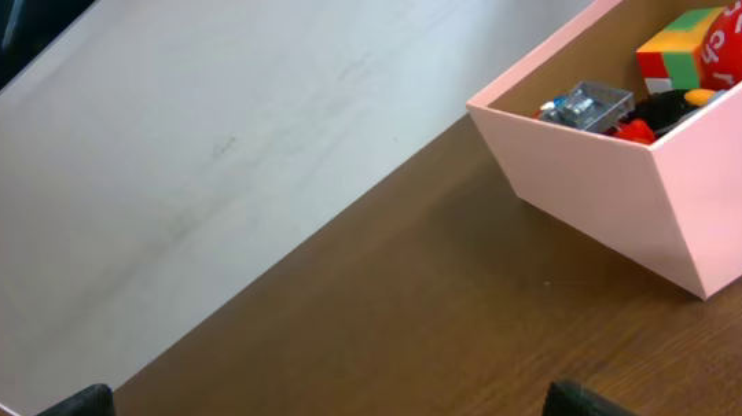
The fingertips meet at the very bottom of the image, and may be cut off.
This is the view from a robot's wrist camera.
In the gripper's forward direction, the gap from the tips to the multicoloured puzzle cube measures 288 millimetres.
To line up with the ball, the gripper must shift right.
In the plane normal to the approach direction, the tool must move to align with the multicoloured puzzle cube by 248 millimetres right and 57 millimetres up.
